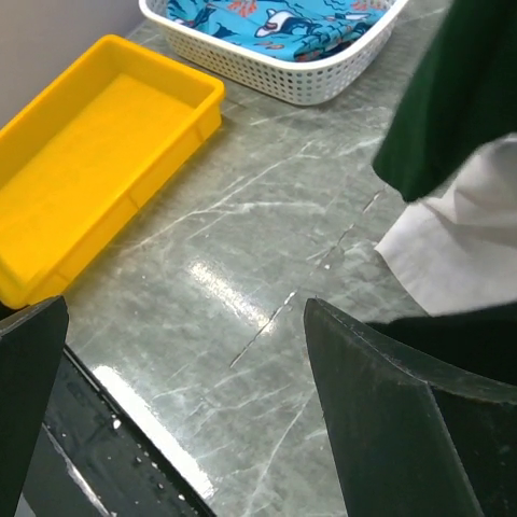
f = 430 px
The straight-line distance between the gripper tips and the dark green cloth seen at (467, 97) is 218 mm.
